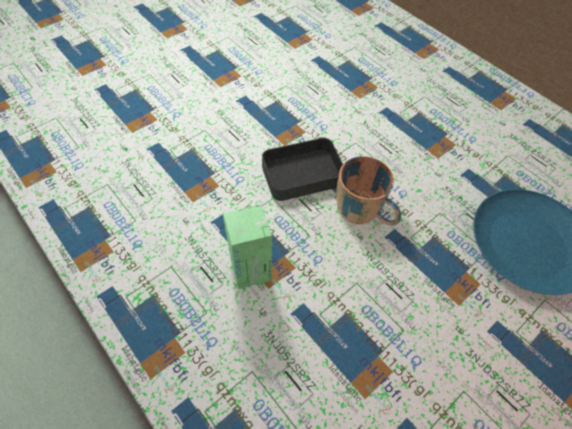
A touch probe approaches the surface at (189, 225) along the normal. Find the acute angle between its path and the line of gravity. 0°
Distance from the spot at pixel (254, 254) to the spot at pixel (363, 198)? 216 mm
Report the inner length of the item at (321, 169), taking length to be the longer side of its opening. 143 mm
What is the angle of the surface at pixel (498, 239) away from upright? 90°
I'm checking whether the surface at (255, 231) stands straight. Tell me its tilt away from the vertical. 90°
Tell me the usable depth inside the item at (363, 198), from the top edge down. 92 mm
